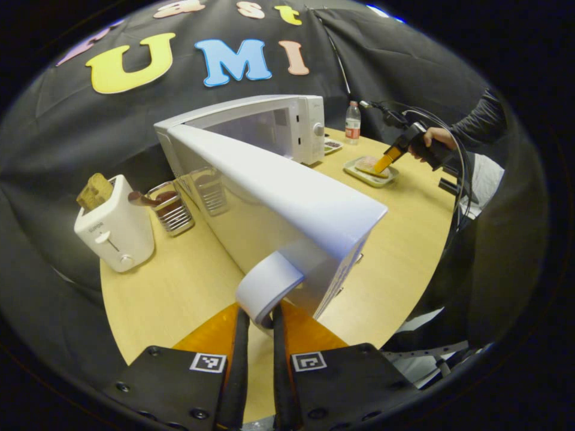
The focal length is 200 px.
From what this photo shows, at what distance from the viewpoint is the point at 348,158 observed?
0.662 meters

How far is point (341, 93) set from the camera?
1.036 metres

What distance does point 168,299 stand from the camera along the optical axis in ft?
0.937

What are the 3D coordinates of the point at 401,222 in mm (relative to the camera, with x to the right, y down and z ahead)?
(287, 19, 417)

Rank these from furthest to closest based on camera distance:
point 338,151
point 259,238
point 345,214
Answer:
point 338,151, point 259,238, point 345,214

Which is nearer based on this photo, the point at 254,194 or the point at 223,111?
the point at 254,194

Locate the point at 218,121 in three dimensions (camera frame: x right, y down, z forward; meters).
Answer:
(-0.129, -0.216, 0.322)

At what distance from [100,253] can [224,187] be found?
14.73 inches

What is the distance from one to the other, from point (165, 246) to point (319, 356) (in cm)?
45.0

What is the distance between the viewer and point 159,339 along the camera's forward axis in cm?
21.4

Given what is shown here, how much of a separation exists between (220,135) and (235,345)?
0.216 meters

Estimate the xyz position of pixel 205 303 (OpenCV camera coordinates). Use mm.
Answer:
(-143, 183, 288)

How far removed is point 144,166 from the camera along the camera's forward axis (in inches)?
20.43

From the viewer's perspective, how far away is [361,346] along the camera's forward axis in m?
0.065

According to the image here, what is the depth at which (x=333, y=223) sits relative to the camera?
0.282ft

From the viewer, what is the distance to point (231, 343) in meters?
0.075

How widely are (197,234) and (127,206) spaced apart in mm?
188

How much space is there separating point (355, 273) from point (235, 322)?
279mm

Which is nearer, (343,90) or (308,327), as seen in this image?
(308,327)

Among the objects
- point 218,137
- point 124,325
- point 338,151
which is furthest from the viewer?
point 338,151

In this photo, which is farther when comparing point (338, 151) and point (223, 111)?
point (338, 151)

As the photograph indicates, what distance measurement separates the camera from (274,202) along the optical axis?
0.100 metres

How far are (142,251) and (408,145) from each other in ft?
2.401
